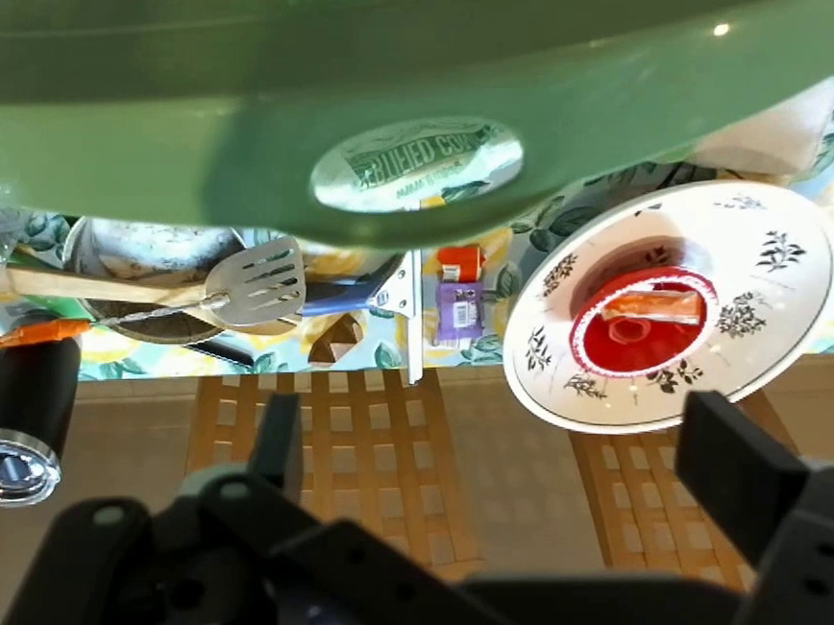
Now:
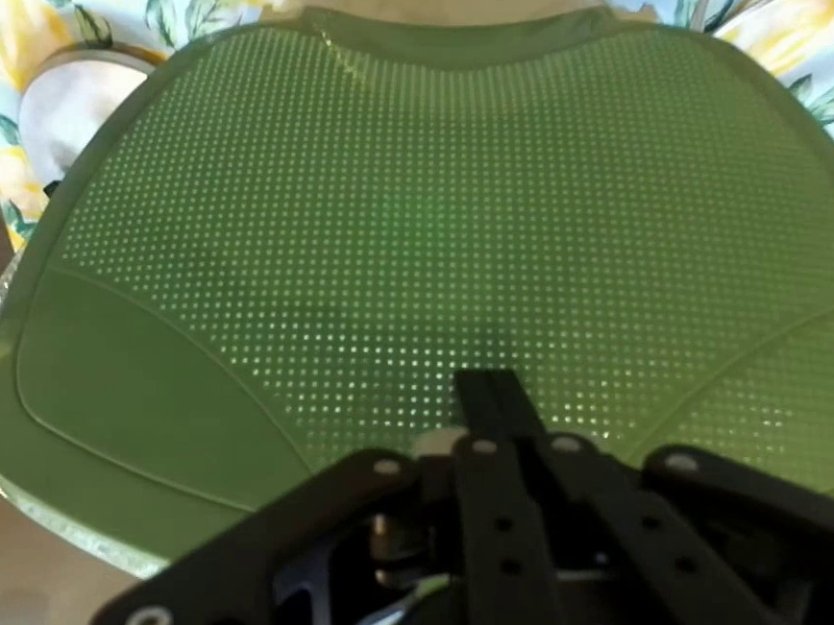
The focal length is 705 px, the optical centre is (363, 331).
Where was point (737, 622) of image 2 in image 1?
on the gripper
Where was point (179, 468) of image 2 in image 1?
[79, 19]
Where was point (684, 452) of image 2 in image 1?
on the gripper
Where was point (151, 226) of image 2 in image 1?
out of view
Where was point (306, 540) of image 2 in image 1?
on the gripper
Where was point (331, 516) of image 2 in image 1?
on the gripper
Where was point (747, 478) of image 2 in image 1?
on the gripper
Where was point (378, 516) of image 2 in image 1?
on the gripper
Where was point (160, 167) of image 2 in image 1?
out of view
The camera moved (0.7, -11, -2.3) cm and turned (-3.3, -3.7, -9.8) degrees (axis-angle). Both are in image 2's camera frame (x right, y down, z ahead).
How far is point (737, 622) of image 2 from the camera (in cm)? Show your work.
In image 1: it moves with the camera, so can't triangulate
Depth by eye ≈ 7.6 cm
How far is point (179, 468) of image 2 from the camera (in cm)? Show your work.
In image 1: (79, 19)
Lens distortion: small
Corrected for the turn = (79, 19) rotated by (3.3, 3.7, 9.8) degrees = (184, -64)
Shift in y = -64 - 468 = -532 px
Pixels from centre = -64 - 331 = -395 px
Depth = (focal length · move down - pixels from centre · move ahead) / shift = (705 · (-11) - (-395) · (-2.3)) / (-532) = (-7755 - 908.5) / (-532) = -8663.5 / (-532) = 16.3 cm
